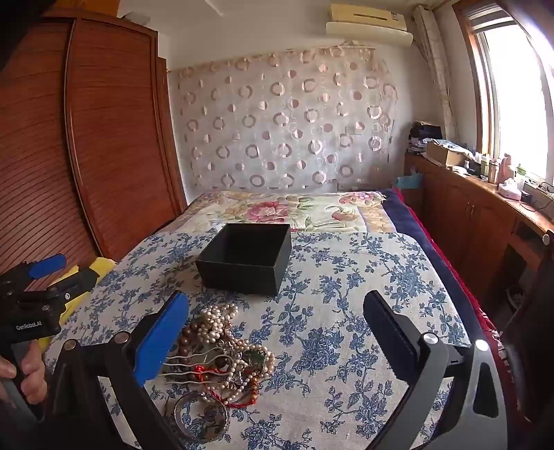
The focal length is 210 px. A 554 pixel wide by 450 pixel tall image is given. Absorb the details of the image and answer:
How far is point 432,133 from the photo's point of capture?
1.46 m

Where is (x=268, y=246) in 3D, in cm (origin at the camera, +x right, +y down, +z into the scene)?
(-1.4, 2.5, 41.1)

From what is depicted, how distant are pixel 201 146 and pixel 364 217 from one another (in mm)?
1862

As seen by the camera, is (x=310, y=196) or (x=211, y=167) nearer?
(x=310, y=196)

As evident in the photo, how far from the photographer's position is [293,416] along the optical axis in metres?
0.15

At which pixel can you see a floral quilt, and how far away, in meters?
(284,208), 1.337 meters

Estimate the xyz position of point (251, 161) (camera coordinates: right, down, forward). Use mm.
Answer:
(-252, -753, 2144)

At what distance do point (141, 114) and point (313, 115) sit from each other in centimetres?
153.9

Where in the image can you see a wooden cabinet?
(478, 215)

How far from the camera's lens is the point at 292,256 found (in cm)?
39.7

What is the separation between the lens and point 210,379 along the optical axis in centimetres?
19.1

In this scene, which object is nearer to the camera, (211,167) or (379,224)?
(379,224)

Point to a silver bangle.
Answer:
[201,415]

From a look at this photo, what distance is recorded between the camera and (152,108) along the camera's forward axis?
1.03 metres

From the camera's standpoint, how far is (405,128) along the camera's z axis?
1.71 m

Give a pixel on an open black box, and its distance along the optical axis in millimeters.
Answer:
(246, 258), 403 millimeters

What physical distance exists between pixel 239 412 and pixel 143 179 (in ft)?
4.25

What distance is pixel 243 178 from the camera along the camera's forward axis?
224.0 centimetres

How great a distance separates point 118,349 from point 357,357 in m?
0.24

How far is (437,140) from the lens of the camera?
1.30m

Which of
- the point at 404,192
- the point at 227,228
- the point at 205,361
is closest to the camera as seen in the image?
the point at 205,361
